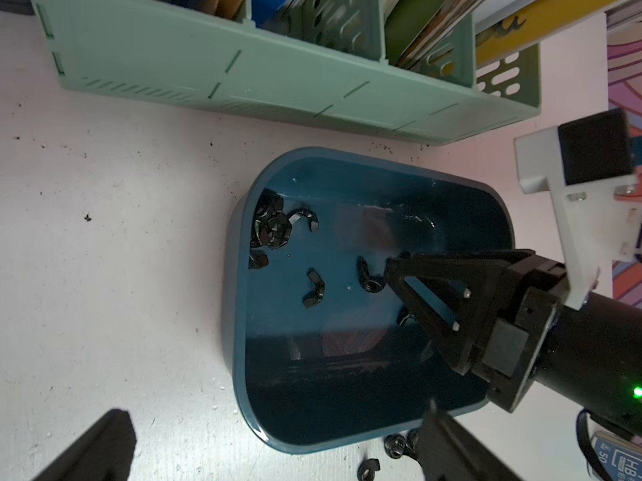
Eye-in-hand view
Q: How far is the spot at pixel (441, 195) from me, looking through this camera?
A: That's 29 centimeters.
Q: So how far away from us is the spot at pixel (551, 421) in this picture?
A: About 47 centimeters.
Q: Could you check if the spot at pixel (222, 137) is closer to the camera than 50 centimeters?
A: Yep
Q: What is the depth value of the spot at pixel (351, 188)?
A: Maybe 26 centimeters.
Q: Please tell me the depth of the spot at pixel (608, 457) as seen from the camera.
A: About 50 centimeters.
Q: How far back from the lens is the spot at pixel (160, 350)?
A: The camera is 20 centimeters from the spot at pixel (160, 350).
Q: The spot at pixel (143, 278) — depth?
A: Roughly 20 centimeters from the viewpoint.
